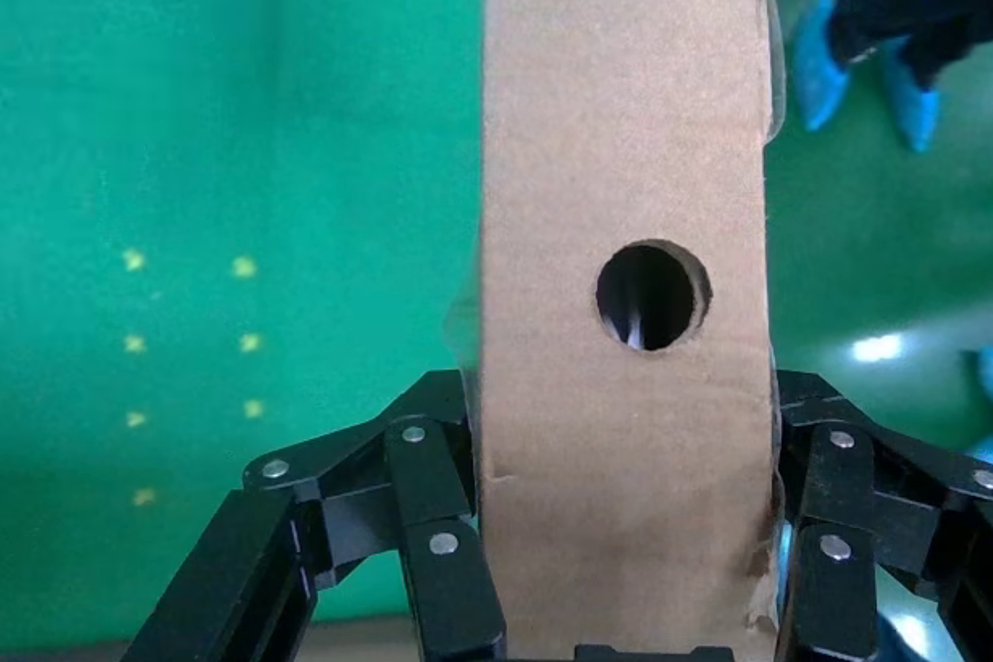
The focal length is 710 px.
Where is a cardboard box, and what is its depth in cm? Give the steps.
Position in the image: (627, 92)
Edges: (479, 297), (765, 295)
Span in the image = sqrt((765 - 479)^2 + (297 - 295)^2) = 286 px
True span ≈ 4.8 cm
Depth = focal length * true span / span in the image = 710 * 4.8 / 286 = 11.9 cm
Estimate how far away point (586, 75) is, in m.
0.117
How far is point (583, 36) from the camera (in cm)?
11.7
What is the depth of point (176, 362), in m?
0.504
